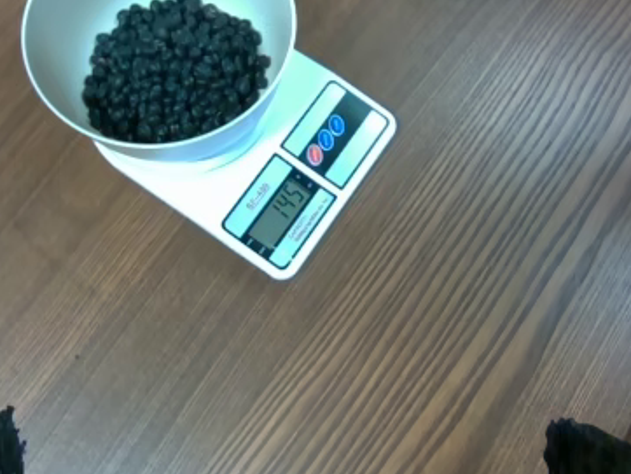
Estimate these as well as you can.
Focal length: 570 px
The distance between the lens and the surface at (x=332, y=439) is 0.384 m.
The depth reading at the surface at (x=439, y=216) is 0.429 m.
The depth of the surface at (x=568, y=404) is 0.398 m.
